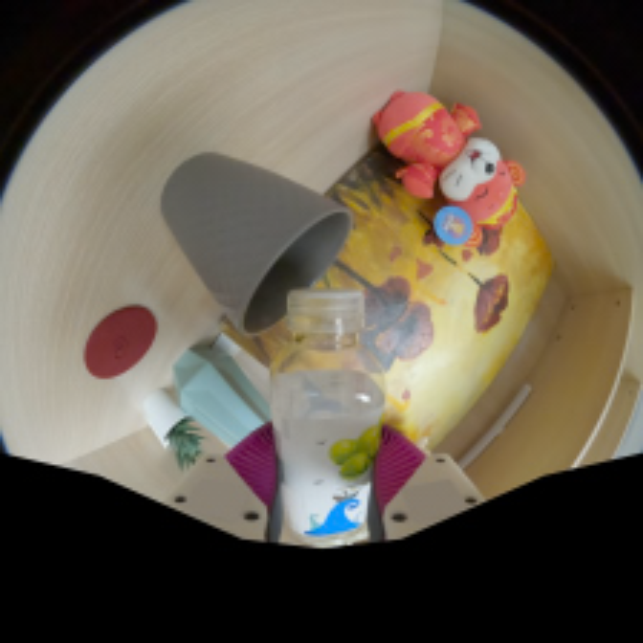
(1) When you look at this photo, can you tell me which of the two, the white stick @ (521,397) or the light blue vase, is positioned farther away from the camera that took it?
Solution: The white stick
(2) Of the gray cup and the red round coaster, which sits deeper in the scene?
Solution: The red round coaster
